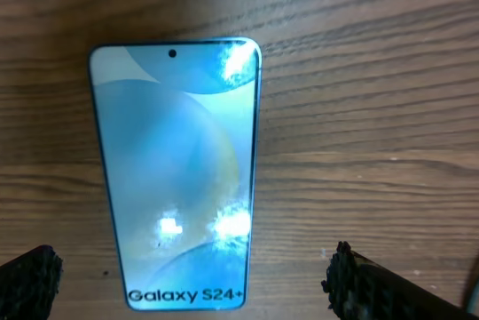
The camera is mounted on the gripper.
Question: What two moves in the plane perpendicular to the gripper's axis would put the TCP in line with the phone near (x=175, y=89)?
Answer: left by 0.010 meters and up by 0.044 meters

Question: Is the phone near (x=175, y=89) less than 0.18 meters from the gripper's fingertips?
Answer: yes

